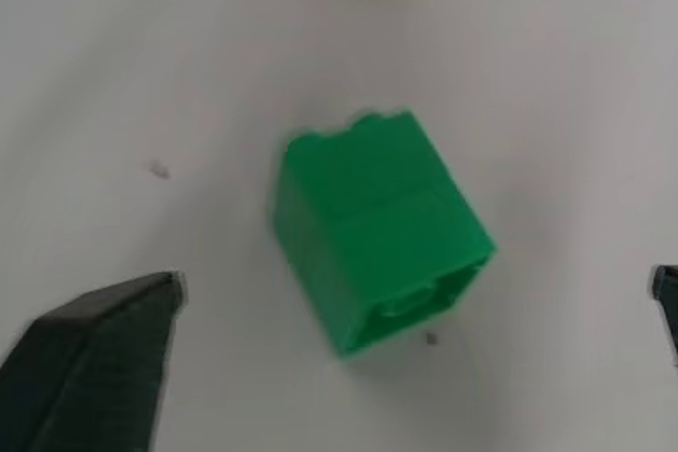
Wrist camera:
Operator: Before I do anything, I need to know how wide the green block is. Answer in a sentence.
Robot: Edge to edge, the green block spans 4.2 centimetres.
